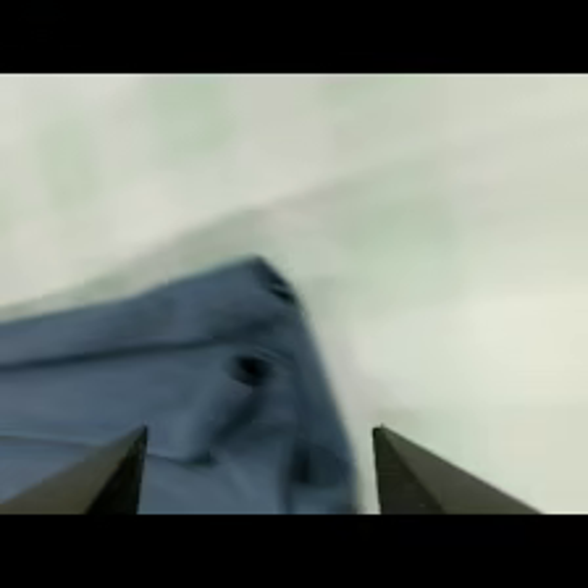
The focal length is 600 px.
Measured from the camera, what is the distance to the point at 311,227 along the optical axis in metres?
0.237

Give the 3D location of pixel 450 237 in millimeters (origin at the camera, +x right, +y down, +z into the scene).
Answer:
(68, -31, 210)

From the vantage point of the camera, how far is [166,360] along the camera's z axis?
293mm

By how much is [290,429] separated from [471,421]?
0.268ft

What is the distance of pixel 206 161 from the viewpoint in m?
0.259

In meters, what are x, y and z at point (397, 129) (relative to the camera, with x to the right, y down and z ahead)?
(0.049, -0.068, 0.209)

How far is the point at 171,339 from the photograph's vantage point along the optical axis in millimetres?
288

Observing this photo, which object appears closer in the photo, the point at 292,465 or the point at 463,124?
the point at 463,124

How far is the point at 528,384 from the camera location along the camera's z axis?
8.33 inches

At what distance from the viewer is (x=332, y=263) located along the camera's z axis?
23.7cm

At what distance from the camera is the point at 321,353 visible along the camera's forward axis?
25.5cm

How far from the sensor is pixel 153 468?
31.5cm

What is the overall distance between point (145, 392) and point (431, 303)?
0.500 ft

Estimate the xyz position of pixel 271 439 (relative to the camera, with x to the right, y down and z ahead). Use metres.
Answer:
(0.008, 0.052, 0.278)

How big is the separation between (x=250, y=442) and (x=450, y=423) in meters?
0.093

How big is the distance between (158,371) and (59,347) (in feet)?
0.216

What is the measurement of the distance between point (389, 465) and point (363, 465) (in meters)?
0.090

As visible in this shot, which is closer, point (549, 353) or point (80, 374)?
point (549, 353)

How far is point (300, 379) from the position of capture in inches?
10.39

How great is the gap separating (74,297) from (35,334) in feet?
0.096
